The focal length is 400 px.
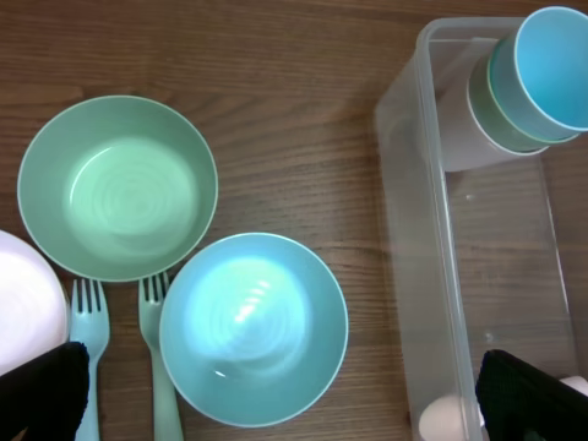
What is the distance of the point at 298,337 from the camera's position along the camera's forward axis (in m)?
0.30

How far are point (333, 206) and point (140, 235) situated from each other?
0.492 feet

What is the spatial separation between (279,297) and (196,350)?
0.07 meters

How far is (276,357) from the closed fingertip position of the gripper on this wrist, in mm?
208

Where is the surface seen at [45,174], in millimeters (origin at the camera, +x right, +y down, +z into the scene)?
(-163, -30, 255)

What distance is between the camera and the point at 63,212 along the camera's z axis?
27.0cm

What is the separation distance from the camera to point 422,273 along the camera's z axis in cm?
26.9

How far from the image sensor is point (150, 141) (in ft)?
0.96

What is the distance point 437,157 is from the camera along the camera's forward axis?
24.0cm

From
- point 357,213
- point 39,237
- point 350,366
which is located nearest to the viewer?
point 39,237

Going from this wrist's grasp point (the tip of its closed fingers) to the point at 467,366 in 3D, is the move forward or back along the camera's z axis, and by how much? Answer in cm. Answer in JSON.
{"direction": "forward", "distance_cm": 12.8}

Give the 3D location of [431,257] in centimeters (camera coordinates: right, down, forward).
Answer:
(8.6, 2.3, 25.1)

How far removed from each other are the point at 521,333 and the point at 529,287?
41mm

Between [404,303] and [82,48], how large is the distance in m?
0.32

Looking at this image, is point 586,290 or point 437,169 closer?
point 437,169

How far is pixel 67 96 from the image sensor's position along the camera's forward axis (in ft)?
0.96

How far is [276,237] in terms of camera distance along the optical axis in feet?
0.86

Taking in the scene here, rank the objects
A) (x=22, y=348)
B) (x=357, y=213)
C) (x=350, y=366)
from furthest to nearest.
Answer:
(x=357, y=213), (x=350, y=366), (x=22, y=348)

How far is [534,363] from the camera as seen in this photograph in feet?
1.11

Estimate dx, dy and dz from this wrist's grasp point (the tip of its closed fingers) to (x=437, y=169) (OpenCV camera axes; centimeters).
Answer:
(8.9, -6.4, 14.4)

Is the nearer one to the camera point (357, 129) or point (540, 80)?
point (540, 80)

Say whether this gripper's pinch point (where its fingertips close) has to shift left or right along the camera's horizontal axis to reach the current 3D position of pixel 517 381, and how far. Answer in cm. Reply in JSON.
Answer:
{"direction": "right", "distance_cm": 4.8}

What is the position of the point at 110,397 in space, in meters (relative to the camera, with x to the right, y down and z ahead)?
(-0.125, 0.121, 0.267)

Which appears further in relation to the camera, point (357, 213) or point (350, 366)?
point (357, 213)

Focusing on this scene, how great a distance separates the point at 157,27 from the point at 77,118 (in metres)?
0.11

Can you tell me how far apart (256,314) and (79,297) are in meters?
0.12

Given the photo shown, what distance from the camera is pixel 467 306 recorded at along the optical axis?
0.33 meters
